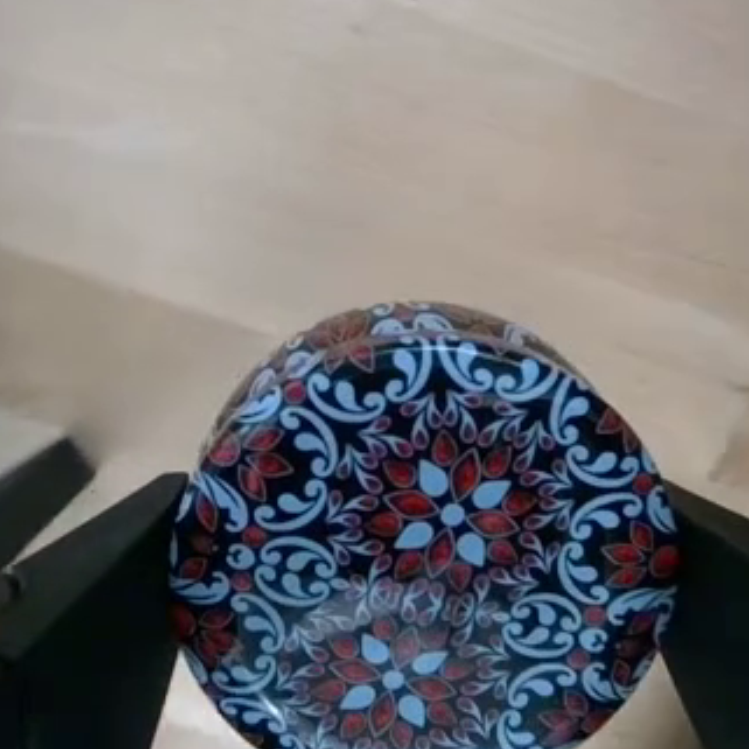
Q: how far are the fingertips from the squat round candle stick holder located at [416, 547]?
roughly 2.5 centimetres
